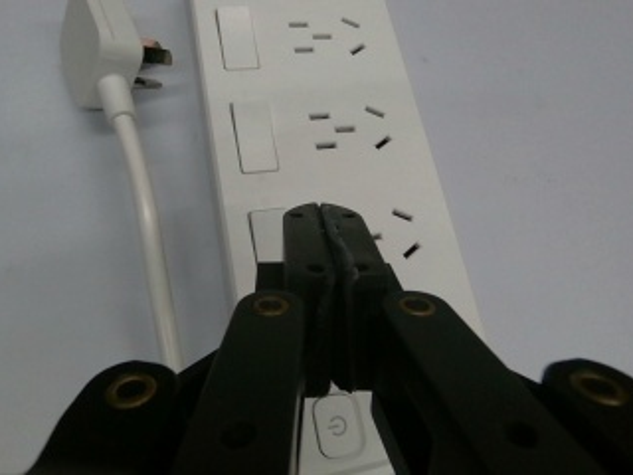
**which one closer to camera, the power button at [337, 426] or the white rocker switch at [254, 137]?**
power button

**How wide does the hand have to open to take the white rocker switch at [254, 137]? Measure in cm.**
1.3

**If I'm looking through this camera, how far away is the white plug at [99, 52]? Measure in cm.**
14.8

